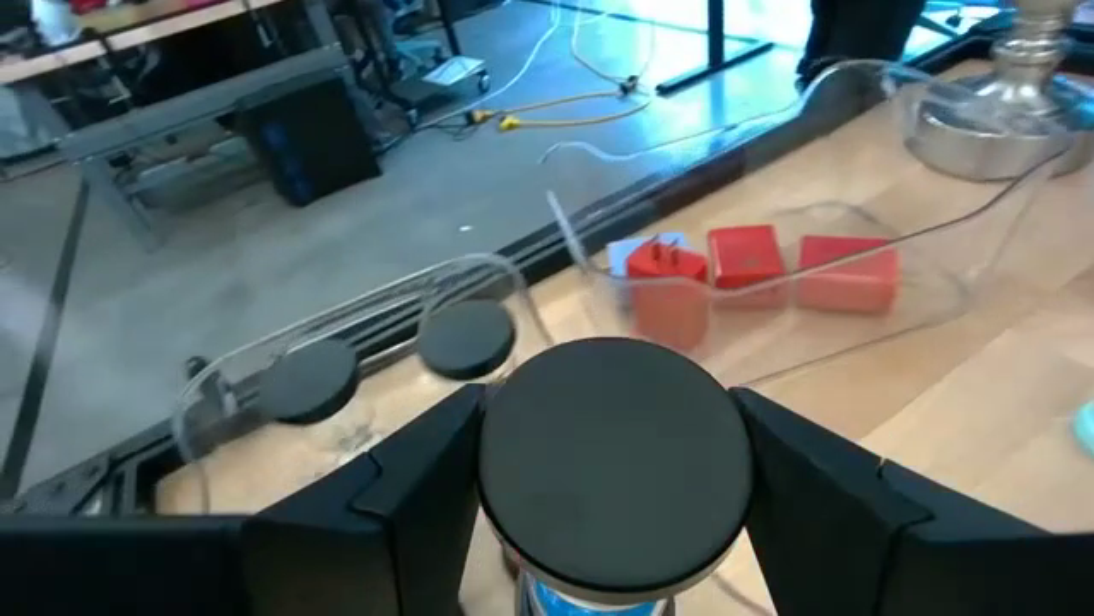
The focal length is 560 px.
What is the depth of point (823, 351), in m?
0.337
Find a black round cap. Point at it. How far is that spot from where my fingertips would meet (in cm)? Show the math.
Where the fingertips would meet: pixel (603, 410), depth ≈ 11.0 cm
Black round cap: pixel (614, 449), depth ≈ 9.0 cm
Forward = object depth - fingertip depth = 9.0 - 11.0 = -2.0 cm
Right of the fingertips ≈ 0.0 cm
Down from the fingertips ≈ 0.3 cm
Distance = √(forward² + right² + down²) = √((-2.0)² + 0.0² + 0.3²) = 2.0 cm
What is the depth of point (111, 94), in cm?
241.8
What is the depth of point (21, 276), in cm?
256.9
